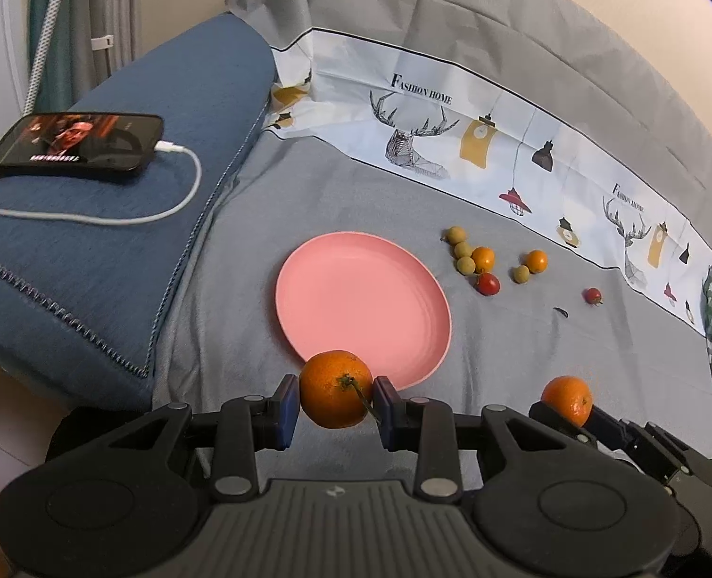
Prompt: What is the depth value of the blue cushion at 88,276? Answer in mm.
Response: 182 millimetres.

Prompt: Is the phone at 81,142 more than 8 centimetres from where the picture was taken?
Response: Yes.

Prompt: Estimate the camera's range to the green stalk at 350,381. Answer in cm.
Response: 13 centimetres.

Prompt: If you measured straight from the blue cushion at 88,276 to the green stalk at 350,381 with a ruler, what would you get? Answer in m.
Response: 0.19 metres.

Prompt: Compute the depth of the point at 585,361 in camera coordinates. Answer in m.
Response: 0.46 metres.

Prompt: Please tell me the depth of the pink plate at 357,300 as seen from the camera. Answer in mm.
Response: 393 millimetres.

